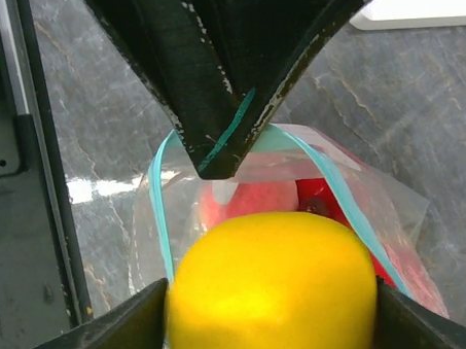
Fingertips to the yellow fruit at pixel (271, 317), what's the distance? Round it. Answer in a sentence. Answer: I estimate 4 cm.
